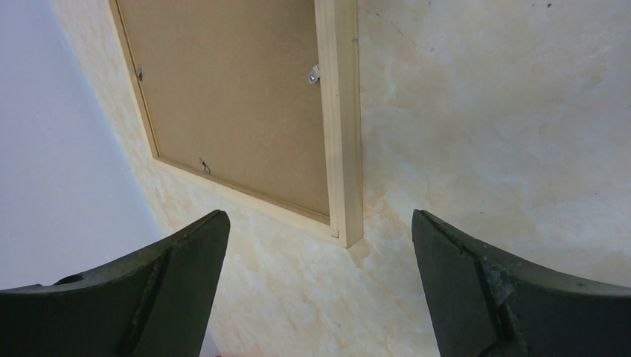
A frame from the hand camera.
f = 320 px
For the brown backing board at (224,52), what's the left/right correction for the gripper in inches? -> 3.2 inches left
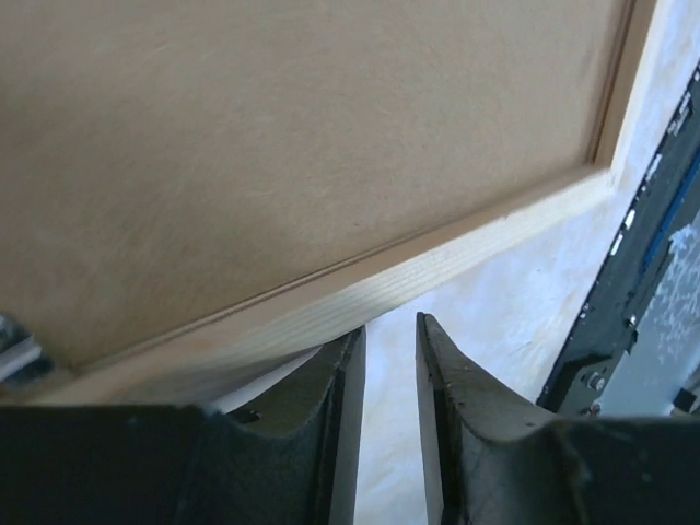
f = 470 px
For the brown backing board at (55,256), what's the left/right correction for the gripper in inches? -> 2.4 inches left
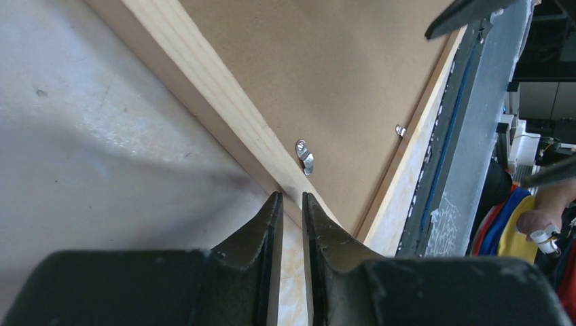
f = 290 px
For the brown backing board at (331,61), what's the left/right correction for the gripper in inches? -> 0.9 inches right
